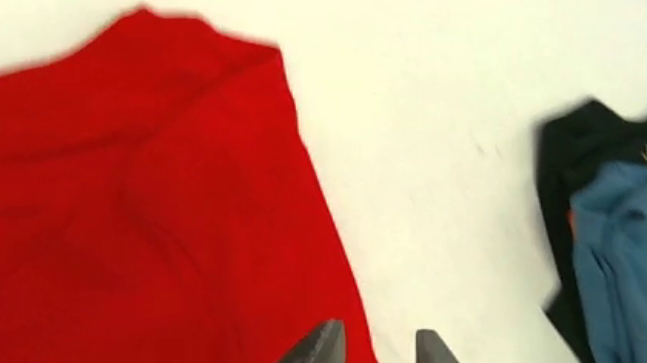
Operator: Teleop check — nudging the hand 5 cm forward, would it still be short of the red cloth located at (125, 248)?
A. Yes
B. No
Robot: A. Yes
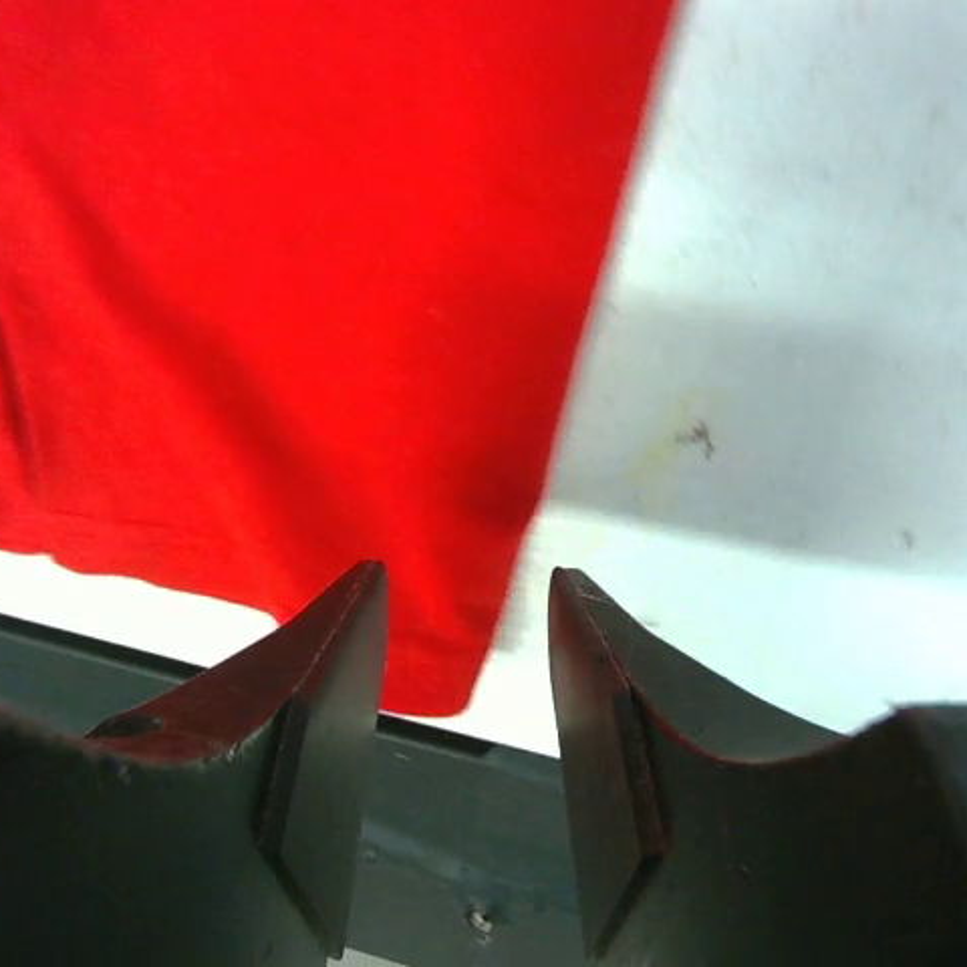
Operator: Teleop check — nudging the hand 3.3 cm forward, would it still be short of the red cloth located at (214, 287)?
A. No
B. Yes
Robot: B. Yes
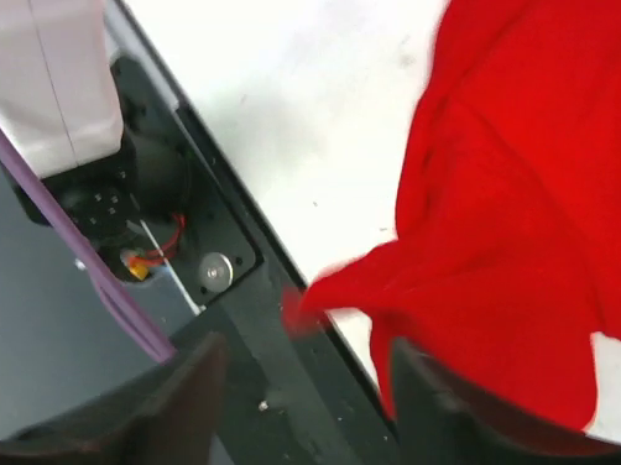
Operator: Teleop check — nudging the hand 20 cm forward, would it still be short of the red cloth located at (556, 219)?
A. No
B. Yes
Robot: A. No
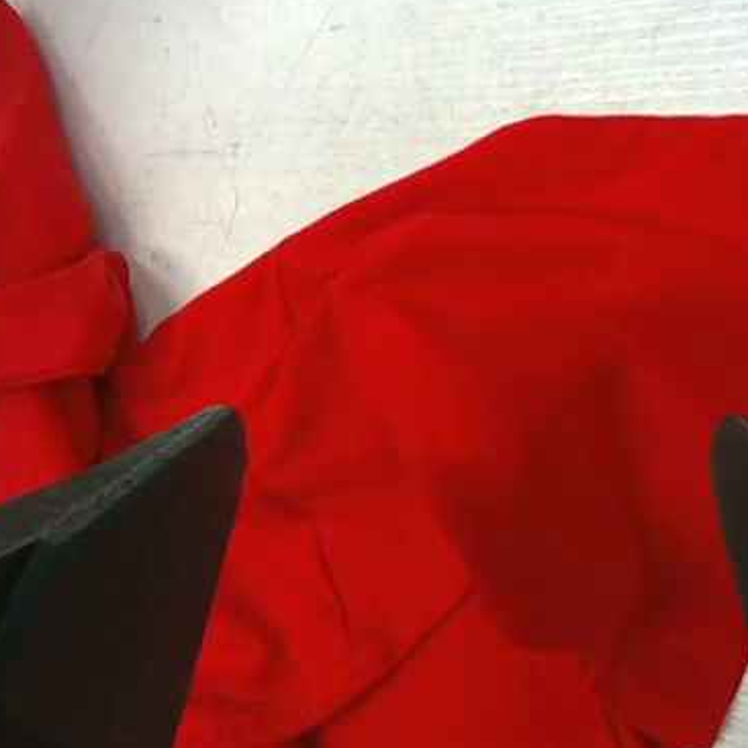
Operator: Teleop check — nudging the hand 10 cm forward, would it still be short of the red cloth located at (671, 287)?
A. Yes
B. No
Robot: B. No
